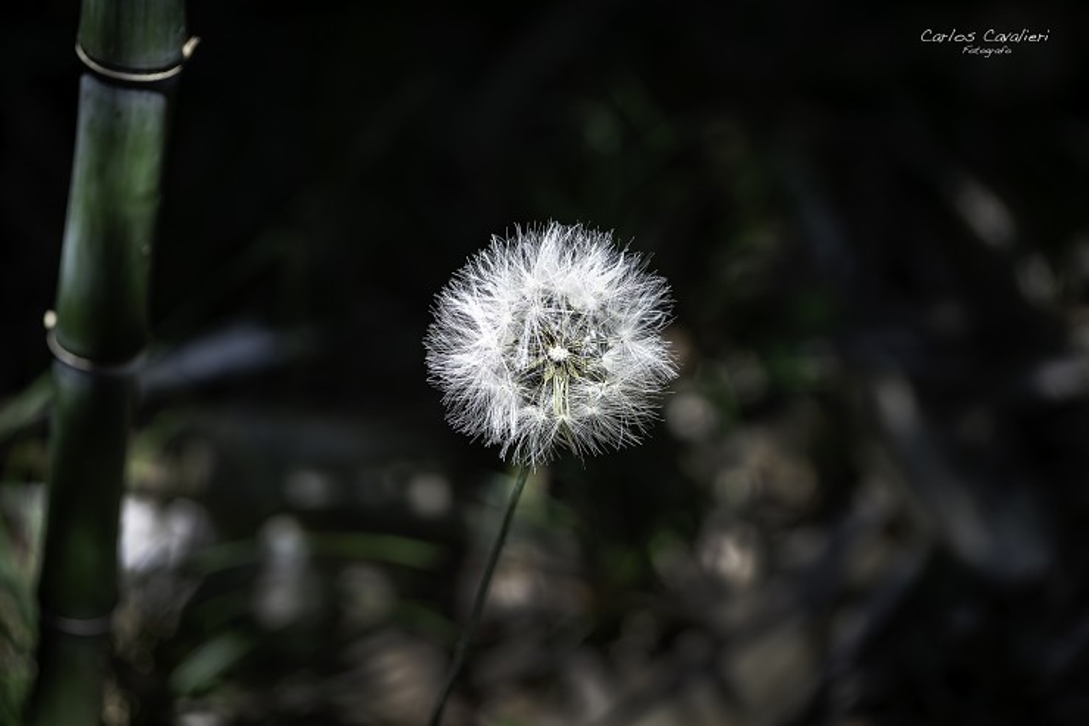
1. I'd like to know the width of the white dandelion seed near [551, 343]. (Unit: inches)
The white dandelion seed near [551, 343] has a width of 1.7 inches.
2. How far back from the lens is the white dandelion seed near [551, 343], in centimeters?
The white dandelion seed near [551, 343] appears at a camera distance of 33.5 centimeters.
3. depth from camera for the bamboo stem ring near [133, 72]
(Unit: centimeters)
The distance from the camera to the bamboo stem ring near [133, 72] is 34.4 centimeters.
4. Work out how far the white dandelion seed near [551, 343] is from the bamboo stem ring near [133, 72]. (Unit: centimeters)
The actual distance between the white dandelion seed near [551, 343] and the bamboo stem ring near [133, 72] is close to 9.1 centimeters.
